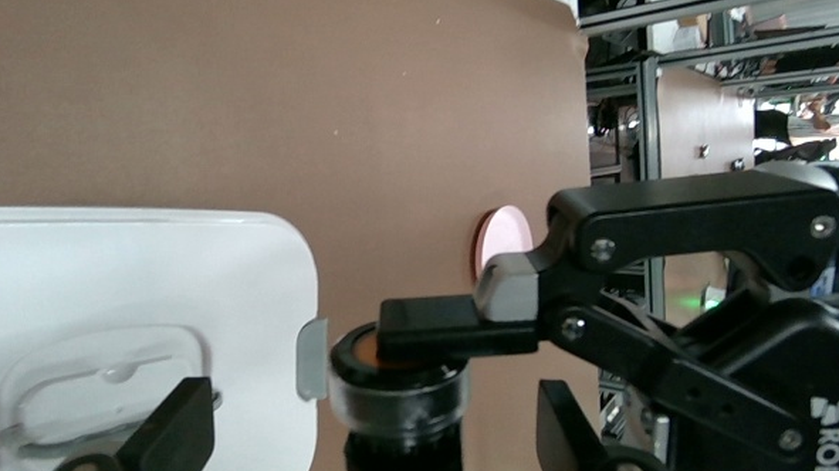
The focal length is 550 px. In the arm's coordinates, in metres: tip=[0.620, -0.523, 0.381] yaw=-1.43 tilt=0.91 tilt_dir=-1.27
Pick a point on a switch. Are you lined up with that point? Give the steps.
Switch: at (393, 402)
Spot straight below the gripper: (69, 328)
Offset right in the image ≈ 0.012 m
Offset up in the image ≈ -0.002 m
Image right, in the arm's axes = (cos(yaw), sin(yaw)) = (cos(-1.43), sin(-1.43)) = (0.140, -0.990)
Image up, in the arm's axes = (-sin(yaw), cos(yaw)) = (0.990, 0.140)
Move = offset right × image right + offset up × image up = 0.012 × (0.140, -0.990) + (-0.002) × (0.990, 0.140) = (0.000, -0.012) m
Target = tip + move = (0.620, -0.523) + (0.000, -0.012) = (0.620, -0.535) m
Distance to move = √(0.000² + (-0.012)²) = 0.012 m
Lined up (within 0.02 m)? 0.012 < 0.02, so yes
